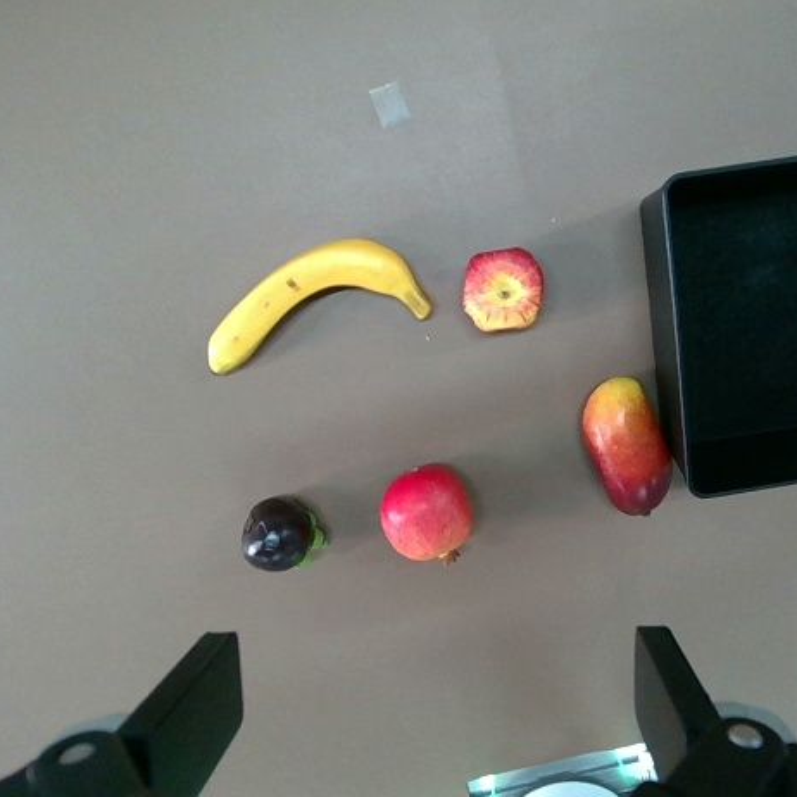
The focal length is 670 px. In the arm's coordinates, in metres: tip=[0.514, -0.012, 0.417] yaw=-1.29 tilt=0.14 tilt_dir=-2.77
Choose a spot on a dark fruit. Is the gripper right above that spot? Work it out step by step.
Dark fruit: at (282, 533)
Spot straight below the gripper: (465, 350)
Offset right in the image ≈ -0.157 m
Offset up in the image ≈ -0.142 m
Image right, in the arm's axes = (cos(yaw), sin(yaw)) = (cos(-1.29), sin(-1.29)) = (0.277, -0.961)
Image up, in the arm's axes = (-sin(yaw), cos(yaw)) = (0.961, 0.277)
Move = offset right × image right + offset up × image up = -0.157 × (0.277, -0.961) + (-0.142) × (0.961, 0.277) = (-0.180, 0.112) m
Goal = tip + move = (0.514, -0.012) + (-0.180, 0.112) = (0.334, 0.100) m
Distance to move = √((-0.180)² + 0.112²) = 0.212 m
Lined up (within 0.02 m)? 0.212 ≥ 0.02, so no
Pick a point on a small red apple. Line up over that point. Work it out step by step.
Small red apple: at (504, 280)
Spot straight below the gripper: (465, 350)
Offset right in the image ≈ 0.033 m
Offset up in the image ≈ 0.062 m
Image right, in the arm's axes = (cos(yaw), sin(yaw)) = (cos(-1.29), sin(-1.29)) = (0.277, -0.961)
Image up, in the arm's axes = (-sin(yaw), cos(yaw)) = (0.961, 0.277)
Move = offset right × image right + offset up × image up = 0.033 × (0.277, -0.961) + 0.062 × (0.961, 0.277) = (0.069, -0.015) m
Goal = tip + move = (0.514, -0.012) + (0.069, -0.015) = (0.583, -0.027) m
Distance to move = √(0.069² + (-0.015)²) = 0.071 m
Lined up to begin with (within 0.02 m)? 0.071 ≥ 0.02, so no
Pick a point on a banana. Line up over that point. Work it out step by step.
Banana: at (347, 263)
Spot straight below the gripper: (465, 350)
Offset right in the image ≈ -0.090 m
Offset up in the image ≈ 0.078 m
Image right, in the arm's axes = (cos(yaw), sin(yaw)) = (cos(-1.29), sin(-1.29)) = (0.277, -0.961)
Image up, in the arm's axes = (-sin(yaw), cos(yaw)) = (0.961, 0.277)
Move = offset right × image right + offset up × image up = -0.090 × (0.277, -0.961) + 0.078 × (0.961, 0.277) = (0.050, 0.108) m
Goal = tip + move = (0.514, -0.012) + (0.050, 0.108) = (0.564, 0.096) m
Distance to move = √(0.050² + 0.108²) = 0.119 m
Lined up to begin with (within 0.02 m)? 0.119 ≥ 0.02, so no
